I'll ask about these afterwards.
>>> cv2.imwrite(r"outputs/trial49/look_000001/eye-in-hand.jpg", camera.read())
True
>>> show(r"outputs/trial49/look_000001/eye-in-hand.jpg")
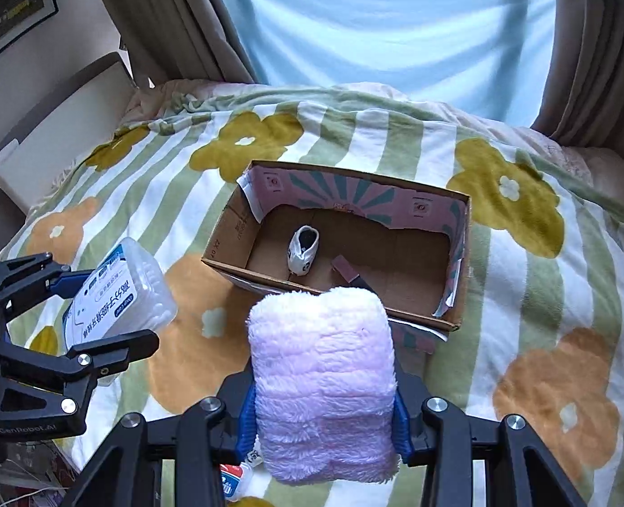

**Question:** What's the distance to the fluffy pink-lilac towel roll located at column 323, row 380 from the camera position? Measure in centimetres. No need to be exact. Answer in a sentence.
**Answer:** I'd say 8 cm.

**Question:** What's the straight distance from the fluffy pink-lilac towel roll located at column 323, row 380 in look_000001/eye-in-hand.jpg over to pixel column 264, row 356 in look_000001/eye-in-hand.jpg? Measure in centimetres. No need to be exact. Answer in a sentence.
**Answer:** The distance is about 2 cm.

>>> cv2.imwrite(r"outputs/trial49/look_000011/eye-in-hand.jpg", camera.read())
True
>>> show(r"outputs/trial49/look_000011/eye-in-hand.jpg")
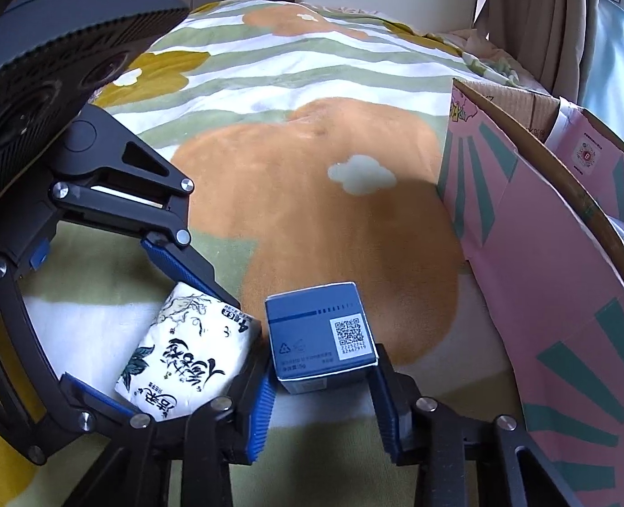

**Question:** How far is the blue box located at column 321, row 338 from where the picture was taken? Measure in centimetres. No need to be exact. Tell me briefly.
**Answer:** Close to 10 cm.

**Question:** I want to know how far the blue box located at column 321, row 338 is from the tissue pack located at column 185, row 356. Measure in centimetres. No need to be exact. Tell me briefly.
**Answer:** 6 cm or so.

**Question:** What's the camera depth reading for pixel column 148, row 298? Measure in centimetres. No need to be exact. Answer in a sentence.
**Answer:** Pixel column 148, row 298 sits about 14 cm away.

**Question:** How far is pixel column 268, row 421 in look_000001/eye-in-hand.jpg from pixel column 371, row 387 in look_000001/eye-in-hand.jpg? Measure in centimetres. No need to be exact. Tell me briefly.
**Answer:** roughly 4 cm

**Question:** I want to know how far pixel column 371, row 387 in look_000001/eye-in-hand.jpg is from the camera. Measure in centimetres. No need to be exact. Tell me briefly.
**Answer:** 8 cm from the camera.

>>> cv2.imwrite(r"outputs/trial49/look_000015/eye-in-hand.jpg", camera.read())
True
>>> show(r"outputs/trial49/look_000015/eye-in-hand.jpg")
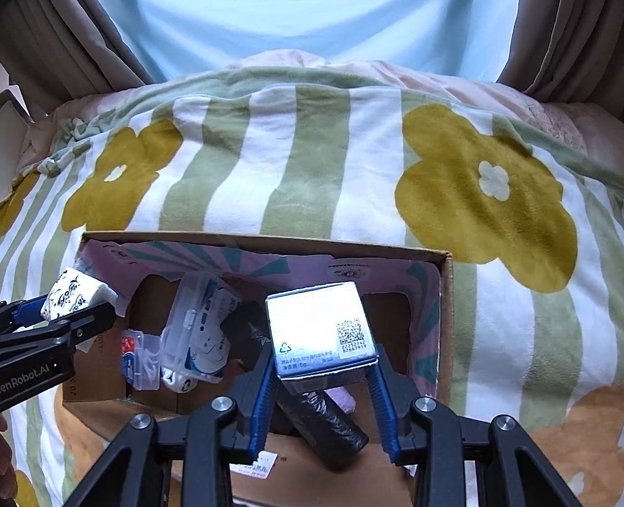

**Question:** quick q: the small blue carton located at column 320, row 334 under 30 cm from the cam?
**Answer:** Yes

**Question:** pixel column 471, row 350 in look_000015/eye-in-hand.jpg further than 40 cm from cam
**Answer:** No

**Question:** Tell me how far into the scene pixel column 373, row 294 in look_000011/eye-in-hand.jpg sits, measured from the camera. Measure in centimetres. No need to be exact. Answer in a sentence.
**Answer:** That's 15 cm.

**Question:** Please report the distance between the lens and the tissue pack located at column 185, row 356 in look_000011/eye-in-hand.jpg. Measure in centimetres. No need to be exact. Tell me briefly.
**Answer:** Approximately 10 cm.

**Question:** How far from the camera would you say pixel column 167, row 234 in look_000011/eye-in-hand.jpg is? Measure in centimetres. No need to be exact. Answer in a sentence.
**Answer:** It's 11 cm away.

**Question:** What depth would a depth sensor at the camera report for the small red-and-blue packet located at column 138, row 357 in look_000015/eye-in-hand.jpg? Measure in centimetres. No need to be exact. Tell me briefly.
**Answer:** Approximately 21 cm.

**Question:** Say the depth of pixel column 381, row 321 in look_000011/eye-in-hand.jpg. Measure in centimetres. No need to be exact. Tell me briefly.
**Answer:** Depth: 14 cm.

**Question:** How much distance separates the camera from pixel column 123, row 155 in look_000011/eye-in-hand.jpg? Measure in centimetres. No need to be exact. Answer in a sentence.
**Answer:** That's 11 cm.

